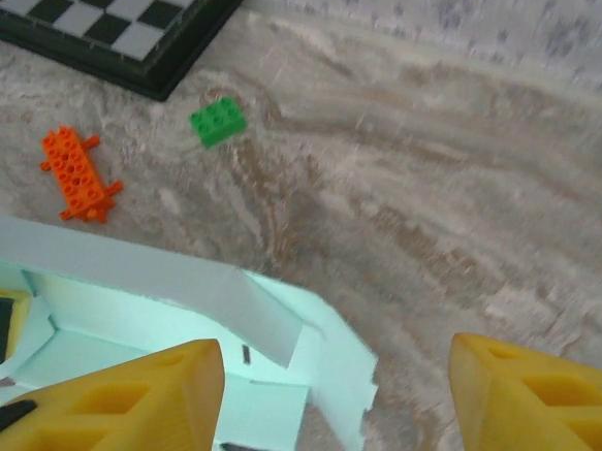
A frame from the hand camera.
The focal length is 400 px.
From the viewpoint of someone facing the lens, which side is the orange brick located at <77, 172> on when compared to the green brick located at <218, 121>, right or left?
A: right
B: left
Answer: A
To centre the orange brick located at <77, 172>, which direction would be productive to pan, left or right?
A: left
B: right
Answer: A
